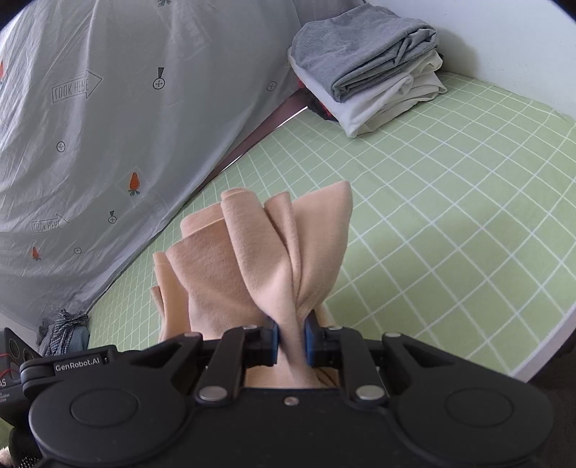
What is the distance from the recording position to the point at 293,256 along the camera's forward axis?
0.452ft

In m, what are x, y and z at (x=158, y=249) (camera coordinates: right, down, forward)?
(-0.354, -0.001, 0.640)

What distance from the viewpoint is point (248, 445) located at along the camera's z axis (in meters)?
0.040

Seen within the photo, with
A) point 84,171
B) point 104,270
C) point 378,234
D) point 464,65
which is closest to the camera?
point 378,234

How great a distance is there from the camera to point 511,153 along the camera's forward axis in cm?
25.0

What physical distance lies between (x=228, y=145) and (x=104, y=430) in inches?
26.66

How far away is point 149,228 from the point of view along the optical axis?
69.7 centimetres

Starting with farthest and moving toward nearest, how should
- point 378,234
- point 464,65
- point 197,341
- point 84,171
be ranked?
point 84,171, point 464,65, point 378,234, point 197,341

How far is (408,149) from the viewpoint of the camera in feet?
1.169

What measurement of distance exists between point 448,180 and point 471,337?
0.642 ft

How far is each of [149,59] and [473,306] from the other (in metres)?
0.684

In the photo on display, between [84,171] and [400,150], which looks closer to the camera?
[400,150]

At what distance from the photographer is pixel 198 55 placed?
44.0 centimetres

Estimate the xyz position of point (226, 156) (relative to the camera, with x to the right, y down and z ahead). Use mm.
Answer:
(-176, -243, 652)

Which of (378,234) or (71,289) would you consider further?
(71,289)

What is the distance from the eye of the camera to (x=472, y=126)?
30.9cm

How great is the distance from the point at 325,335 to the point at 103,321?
819 millimetres

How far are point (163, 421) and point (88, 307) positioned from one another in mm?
1063

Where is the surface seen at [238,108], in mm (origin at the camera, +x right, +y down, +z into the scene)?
(-136, -343, 579)

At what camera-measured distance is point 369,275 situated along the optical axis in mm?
284

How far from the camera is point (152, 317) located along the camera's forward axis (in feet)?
1.576

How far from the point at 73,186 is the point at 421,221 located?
0.766 m
